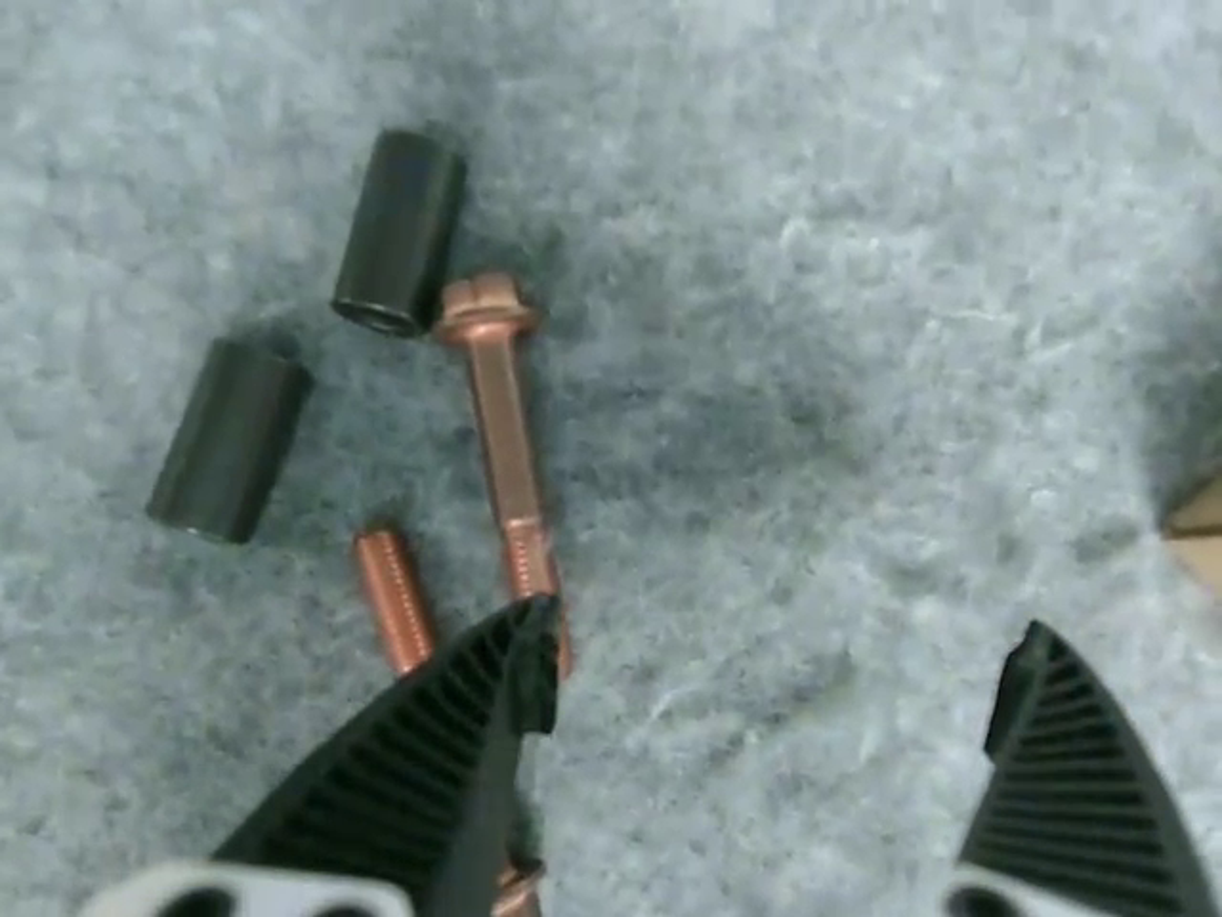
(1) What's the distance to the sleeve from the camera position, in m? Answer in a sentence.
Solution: The range from the camera to the sleeve is 0.156 meters.
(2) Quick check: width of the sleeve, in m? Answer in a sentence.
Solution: The breadth of the sleeve is about 0.018 meters.
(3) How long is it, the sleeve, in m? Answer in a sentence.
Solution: Judging from the image, the sleeve is about 0.037 meters long.
